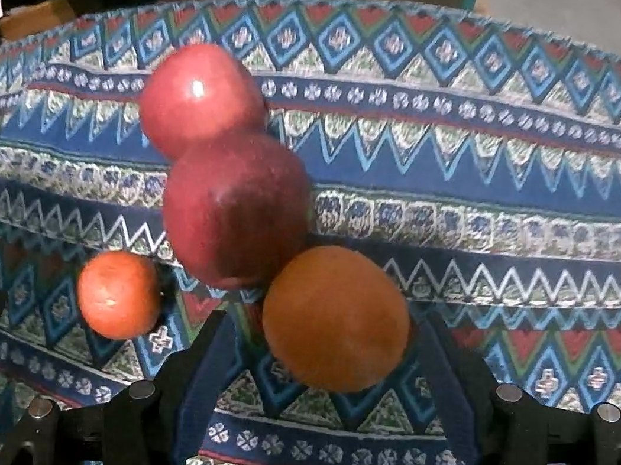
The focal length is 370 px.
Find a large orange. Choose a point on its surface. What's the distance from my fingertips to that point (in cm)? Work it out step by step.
Where the fingertips would meet: at (327, 329), depth ≈ 12.9 cm
Large orange: at (335, 317), depth ≈ 12.9 cm
Forward = object depth - fingertip depth = 12.9 - 12.9 = 0.0 cm
Right of the fingertips ≈ 0.3 cm
Down from the fingertips ≈ -0.5 cm
Distance = sqrt(forward^2 + right^2 + down^2) = sqrt(0.0^2 + 0.3^2 + (-0.5)^2) = 0.6 cm
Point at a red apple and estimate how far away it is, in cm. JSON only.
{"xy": [200, 93], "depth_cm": 15.2}
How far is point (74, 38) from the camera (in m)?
0.23
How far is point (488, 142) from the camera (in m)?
0.21
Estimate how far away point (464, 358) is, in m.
0.09
